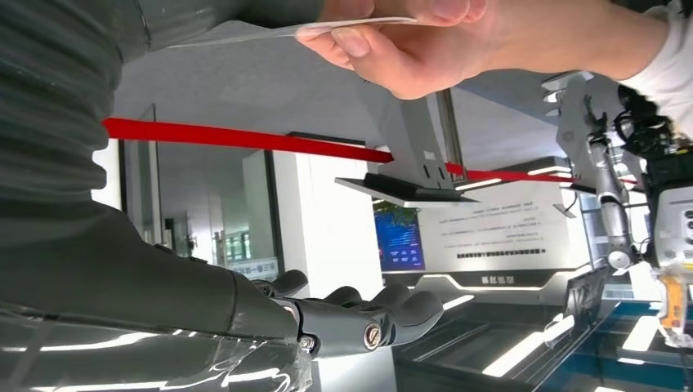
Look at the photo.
### Compute the depth of point (691, 250) in camera coordinates.
1.4 metres

### Need to know if point (671, 308) is further from the camera than point (600, 125).
No

### So how far is point (647, 113) from point (600, 125)?
0.2 metres

### camera to point (647, 113) distance pls
1.6 metres

### What's the distance from my viewpoint to point (640, 250)?
1.7 metres

### Let me know the depth of point (630, 254).
1.6 metres

### how far away is point (671, 308) from point (630, 254)
0.3 metres

